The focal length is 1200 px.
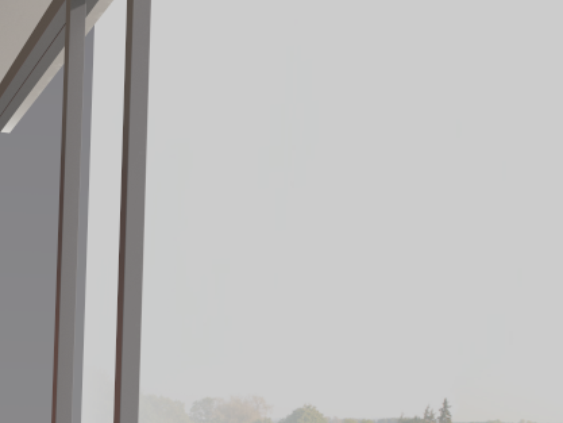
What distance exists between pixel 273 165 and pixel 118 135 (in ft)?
11.9

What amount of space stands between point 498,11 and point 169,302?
8783 mm

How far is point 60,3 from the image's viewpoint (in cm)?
289

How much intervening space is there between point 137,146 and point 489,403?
2108 centimetres

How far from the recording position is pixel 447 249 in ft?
76.7

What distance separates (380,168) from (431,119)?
1.37 meters

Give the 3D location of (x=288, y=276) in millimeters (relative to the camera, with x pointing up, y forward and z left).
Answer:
(-1317, 24261, -135)

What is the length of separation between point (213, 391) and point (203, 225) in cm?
347

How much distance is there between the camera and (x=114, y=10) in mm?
26462

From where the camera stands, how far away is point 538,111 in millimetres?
23308

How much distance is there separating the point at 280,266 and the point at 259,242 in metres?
0.68

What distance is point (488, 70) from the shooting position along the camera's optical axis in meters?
23.7

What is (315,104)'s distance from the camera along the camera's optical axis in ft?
81.0

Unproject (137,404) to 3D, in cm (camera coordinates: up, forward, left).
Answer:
(-37, 226, 28)

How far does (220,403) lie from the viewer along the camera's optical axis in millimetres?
24232

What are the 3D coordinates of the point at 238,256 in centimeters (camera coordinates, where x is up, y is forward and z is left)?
(-92, 2465, 89)

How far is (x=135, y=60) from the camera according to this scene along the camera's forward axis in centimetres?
236

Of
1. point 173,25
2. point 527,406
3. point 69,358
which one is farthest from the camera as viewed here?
point 173,25

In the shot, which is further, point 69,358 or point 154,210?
point 154,210

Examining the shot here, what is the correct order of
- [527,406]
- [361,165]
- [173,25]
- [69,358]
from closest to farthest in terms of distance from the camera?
1. [69,358]
2. [527,406]
3. [361,165]
4. [173,25]

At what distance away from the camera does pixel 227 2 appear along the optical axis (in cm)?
2567

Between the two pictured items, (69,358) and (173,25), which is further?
(173,25)

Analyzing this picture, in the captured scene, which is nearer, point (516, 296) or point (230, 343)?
point (516, 296)
